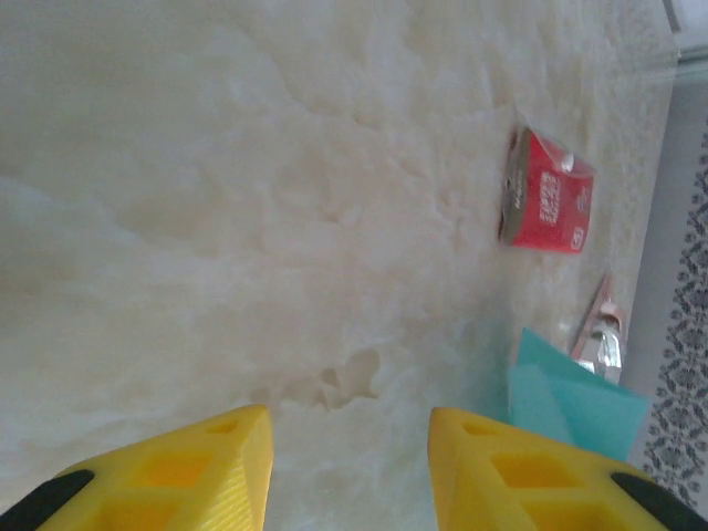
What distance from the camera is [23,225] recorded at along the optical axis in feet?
0.354

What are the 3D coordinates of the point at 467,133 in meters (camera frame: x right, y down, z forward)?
(0.069, -0.077, 0.247)

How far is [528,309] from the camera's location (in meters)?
0.347

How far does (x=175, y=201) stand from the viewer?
5.30 inches

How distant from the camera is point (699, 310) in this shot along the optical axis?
625 mm

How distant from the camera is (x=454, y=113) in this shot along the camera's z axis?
0.235m

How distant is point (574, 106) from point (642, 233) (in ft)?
1.156

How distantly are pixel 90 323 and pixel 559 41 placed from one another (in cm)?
35.6

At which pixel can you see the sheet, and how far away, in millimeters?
[564, 398], 254 millimeters

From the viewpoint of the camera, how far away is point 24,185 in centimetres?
10.7

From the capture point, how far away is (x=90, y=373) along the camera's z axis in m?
0.123

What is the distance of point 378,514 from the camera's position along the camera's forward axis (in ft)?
0.774

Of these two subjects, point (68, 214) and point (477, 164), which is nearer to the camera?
point (68, 214)

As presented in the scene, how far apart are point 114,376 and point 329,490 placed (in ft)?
0.398

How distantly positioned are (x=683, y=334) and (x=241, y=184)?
731 mm

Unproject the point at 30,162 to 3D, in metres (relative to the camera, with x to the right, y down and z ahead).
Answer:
(-0.079, -0.027, 0.107)

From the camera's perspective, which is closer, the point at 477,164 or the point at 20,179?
the point at 20,179

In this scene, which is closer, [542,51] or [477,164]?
[477,164]
